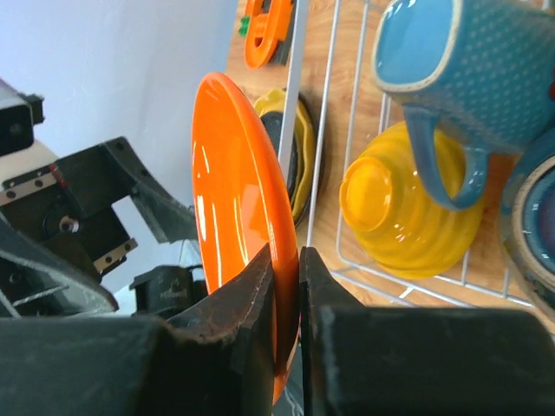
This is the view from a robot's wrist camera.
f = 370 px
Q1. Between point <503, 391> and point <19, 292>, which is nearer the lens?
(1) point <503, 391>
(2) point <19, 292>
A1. 1

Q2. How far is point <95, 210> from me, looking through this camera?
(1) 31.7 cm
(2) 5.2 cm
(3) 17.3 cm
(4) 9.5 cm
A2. 1

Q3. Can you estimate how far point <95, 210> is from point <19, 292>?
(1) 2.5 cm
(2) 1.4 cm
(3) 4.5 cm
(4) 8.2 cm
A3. 4

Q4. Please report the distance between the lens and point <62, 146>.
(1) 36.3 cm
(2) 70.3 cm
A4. 2

